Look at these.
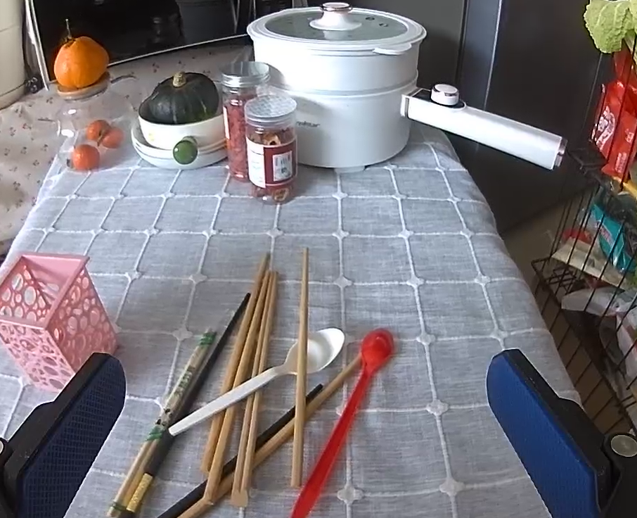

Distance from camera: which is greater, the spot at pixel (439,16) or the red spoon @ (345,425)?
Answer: the spot at pixel (439,16)
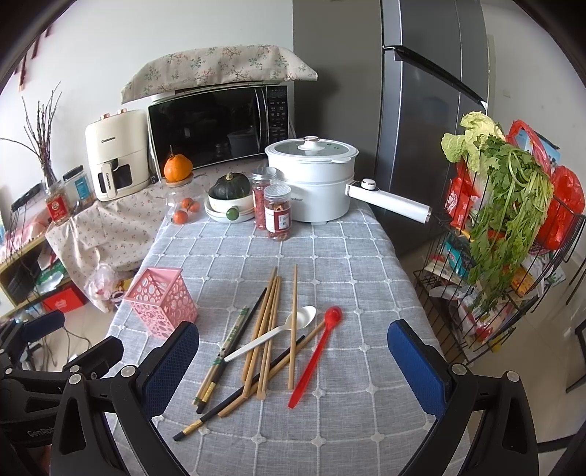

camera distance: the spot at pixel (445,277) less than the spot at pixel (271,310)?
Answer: no
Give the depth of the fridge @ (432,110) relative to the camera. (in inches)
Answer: approx. 20.5 inches
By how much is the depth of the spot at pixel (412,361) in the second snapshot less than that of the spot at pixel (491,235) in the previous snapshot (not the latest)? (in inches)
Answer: 15.5 inches
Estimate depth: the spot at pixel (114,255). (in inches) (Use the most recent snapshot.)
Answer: approx. 24.5 inches
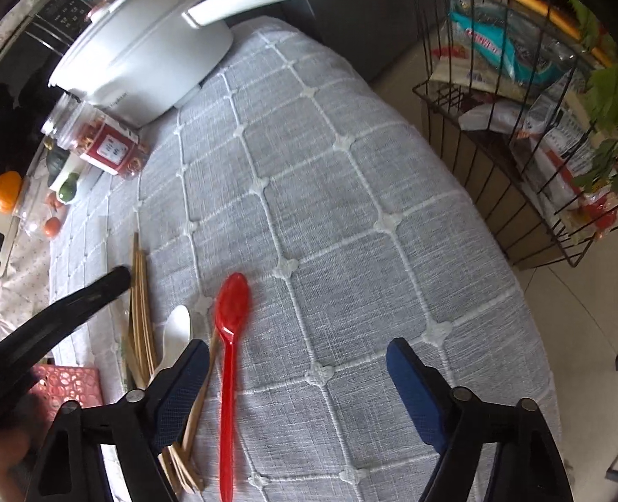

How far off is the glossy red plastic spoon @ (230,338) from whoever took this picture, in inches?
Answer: approx. 6.5 inches
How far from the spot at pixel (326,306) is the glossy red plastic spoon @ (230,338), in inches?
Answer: approx. 2.7 inches
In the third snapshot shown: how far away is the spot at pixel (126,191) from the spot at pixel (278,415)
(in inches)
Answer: approx. 12.1 inches
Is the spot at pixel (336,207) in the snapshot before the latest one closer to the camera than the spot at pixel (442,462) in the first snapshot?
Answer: no
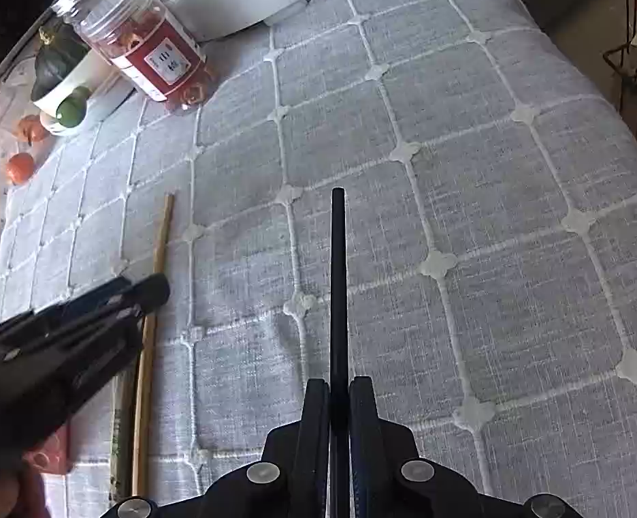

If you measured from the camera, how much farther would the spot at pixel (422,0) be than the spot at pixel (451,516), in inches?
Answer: approx. 8.2 inches
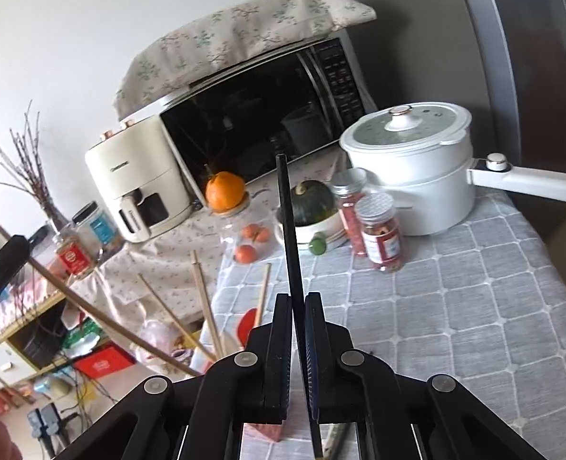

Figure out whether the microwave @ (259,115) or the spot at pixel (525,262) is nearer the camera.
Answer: the spot at pixel (525,262)
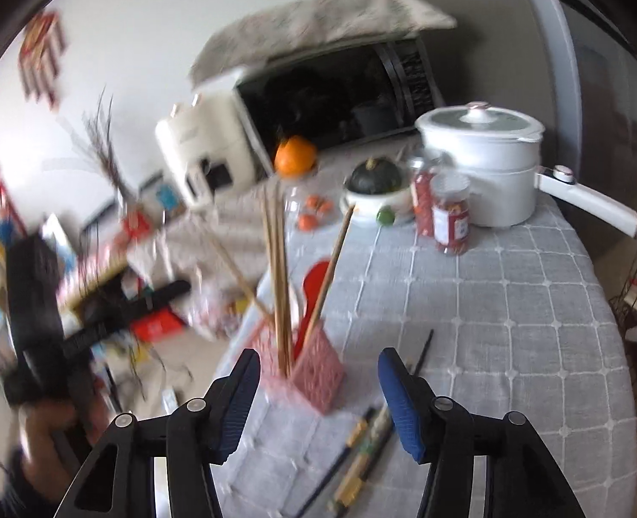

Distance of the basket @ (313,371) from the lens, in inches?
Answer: approx. 9.4 inches
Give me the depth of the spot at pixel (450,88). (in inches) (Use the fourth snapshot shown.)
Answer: approx. 8.8 inches
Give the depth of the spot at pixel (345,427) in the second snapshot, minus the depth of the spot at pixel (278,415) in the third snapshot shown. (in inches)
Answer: 2.9 inches
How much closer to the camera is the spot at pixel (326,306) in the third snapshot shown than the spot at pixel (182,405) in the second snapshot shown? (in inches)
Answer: 3.2 inches
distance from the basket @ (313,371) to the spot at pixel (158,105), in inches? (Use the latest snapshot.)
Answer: approx. 37.9 inches
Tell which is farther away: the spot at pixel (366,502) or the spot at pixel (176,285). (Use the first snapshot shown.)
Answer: the spot at pixel (176,285)
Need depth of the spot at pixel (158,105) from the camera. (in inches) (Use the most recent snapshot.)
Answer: approx. 26.6 inches
